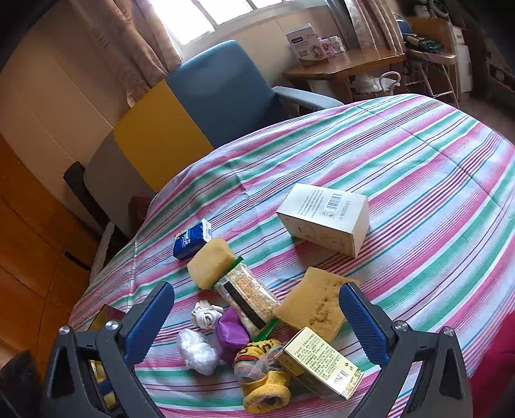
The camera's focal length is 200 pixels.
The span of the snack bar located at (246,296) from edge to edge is 1.7 in.
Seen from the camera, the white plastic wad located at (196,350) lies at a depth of 7.2 in.
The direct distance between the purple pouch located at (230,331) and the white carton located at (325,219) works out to 6.0 in.
